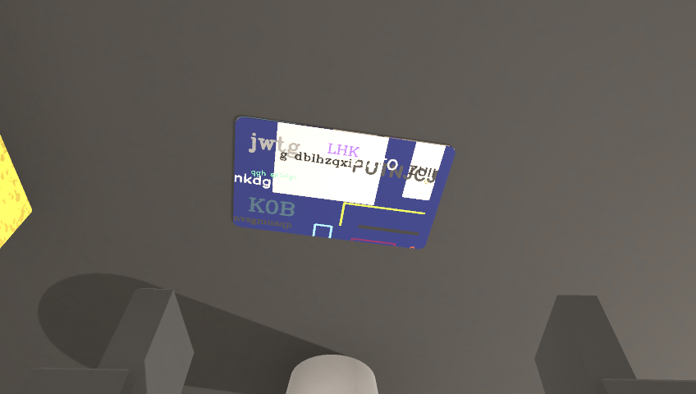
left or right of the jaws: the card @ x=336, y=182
Left

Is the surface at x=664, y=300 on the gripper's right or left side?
Right

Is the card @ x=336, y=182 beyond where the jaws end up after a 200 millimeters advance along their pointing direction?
No

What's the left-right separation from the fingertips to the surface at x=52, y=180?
Left: 12.9 centimeters

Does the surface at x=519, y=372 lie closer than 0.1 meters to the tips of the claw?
No

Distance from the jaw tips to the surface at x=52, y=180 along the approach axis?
9.1 centimeters

